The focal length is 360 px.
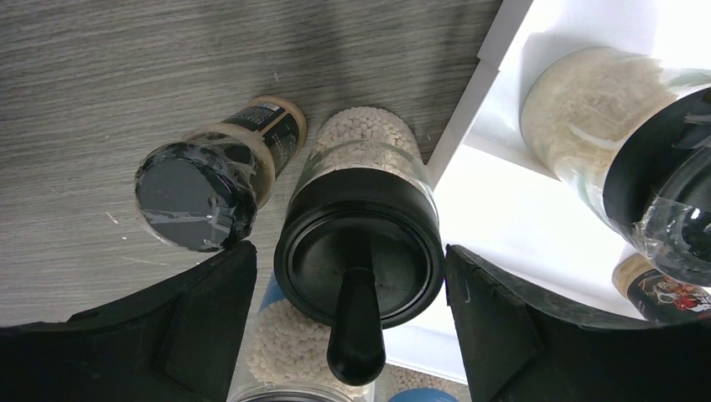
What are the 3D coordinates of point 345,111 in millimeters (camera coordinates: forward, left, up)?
(203, 6, 51)

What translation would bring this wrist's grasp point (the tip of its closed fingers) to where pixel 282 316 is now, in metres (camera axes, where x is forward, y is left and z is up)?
(0.002, 0.028, -0.030)

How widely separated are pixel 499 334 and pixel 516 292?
12mm

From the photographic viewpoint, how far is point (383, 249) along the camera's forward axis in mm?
123

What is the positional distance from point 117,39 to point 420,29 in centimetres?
16.4

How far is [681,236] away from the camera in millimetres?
111

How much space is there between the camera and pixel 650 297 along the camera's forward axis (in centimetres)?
22.4

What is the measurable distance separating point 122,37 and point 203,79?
46 millimetres

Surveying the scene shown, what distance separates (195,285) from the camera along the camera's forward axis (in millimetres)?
93

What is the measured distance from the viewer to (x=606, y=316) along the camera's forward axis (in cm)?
6.8

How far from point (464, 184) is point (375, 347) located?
0.506 ft

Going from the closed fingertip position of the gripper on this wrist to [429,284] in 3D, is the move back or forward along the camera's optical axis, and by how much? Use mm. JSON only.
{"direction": "back", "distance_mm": 20}

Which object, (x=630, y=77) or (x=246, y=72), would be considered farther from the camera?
(x=246, y=72)

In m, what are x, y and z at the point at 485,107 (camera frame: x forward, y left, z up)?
(0.203, -0.074, 0.054)

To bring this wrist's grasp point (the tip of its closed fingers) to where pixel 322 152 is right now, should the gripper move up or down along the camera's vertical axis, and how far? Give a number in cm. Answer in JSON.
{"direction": "up", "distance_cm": 4.1}

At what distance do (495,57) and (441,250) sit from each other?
100mm

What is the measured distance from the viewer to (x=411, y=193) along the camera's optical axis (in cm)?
12.8

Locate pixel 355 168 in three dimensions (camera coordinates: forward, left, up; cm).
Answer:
(13.3, 0.0, 1.3)

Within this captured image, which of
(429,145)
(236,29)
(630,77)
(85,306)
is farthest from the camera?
(85,306)

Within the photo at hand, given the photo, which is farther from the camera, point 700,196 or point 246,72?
point 246,72

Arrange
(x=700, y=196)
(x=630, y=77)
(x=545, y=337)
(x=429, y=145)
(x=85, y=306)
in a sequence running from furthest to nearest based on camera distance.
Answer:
(x=85, y=306) > (x=429, y=145) > (x=630, y=77) > (x=700, y=196) > (x=545, y=337)

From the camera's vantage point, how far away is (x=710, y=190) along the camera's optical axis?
10.3cm

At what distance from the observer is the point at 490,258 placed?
0.840ft

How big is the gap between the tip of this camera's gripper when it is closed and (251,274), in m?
0.040

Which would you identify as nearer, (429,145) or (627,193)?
(627,193)

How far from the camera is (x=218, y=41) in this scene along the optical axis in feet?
0.639

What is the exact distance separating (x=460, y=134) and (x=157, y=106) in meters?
0.176
